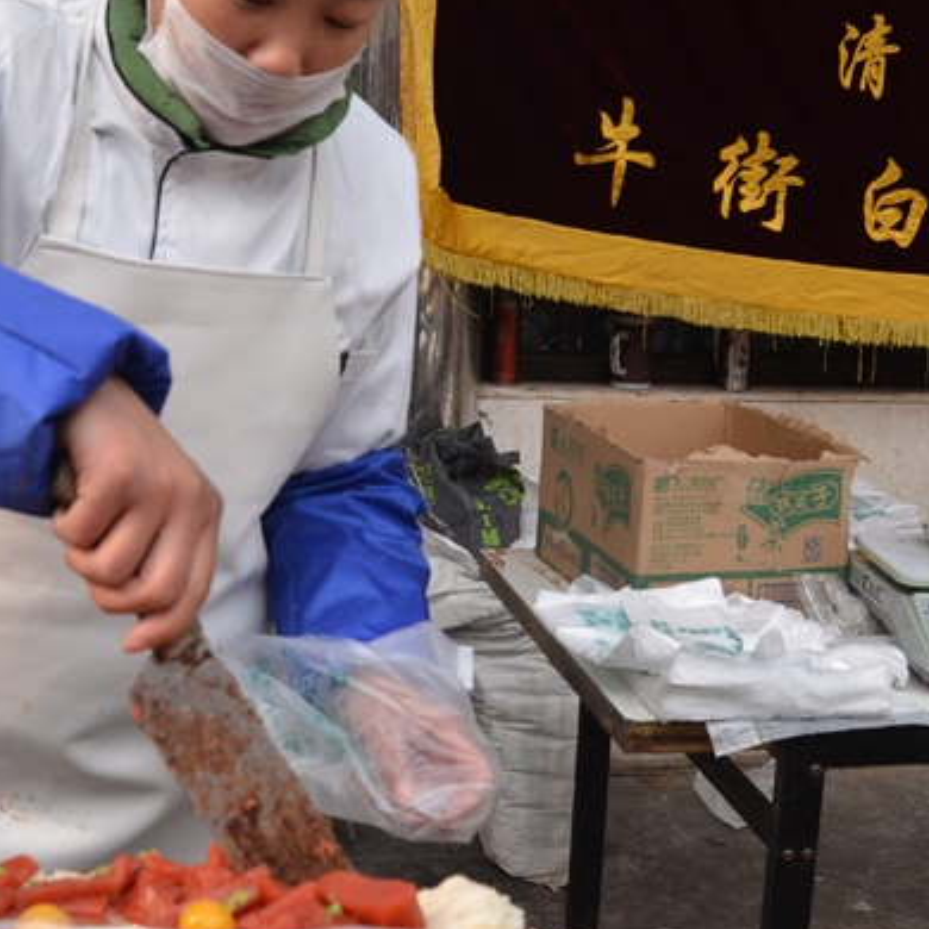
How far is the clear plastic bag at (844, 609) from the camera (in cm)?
269.3
